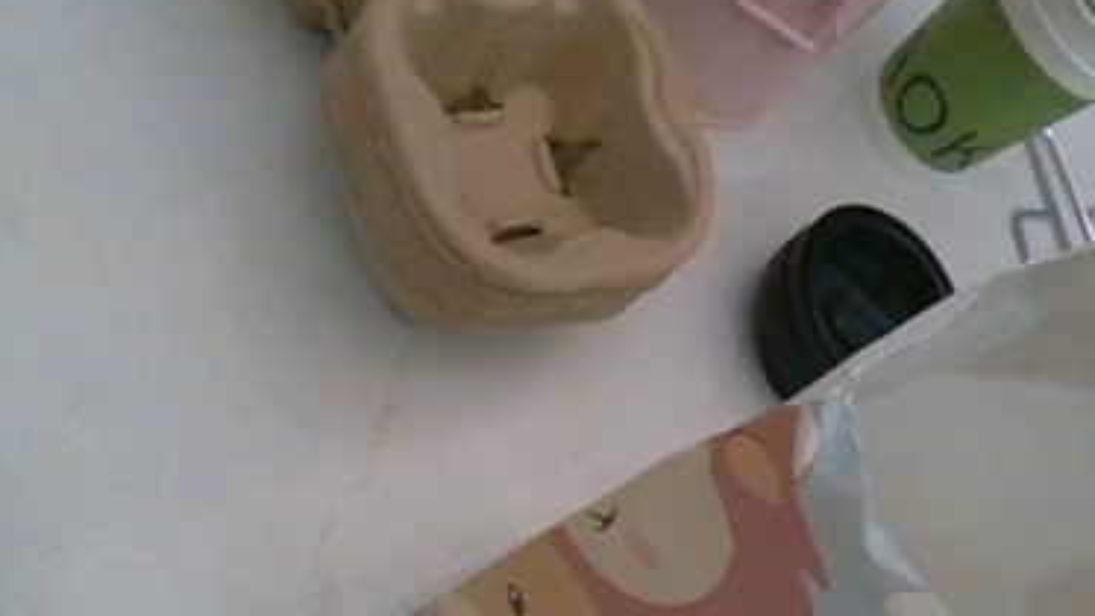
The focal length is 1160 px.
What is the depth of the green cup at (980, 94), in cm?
52.3
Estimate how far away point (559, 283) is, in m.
0.327
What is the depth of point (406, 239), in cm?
32.0
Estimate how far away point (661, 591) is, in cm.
13.7
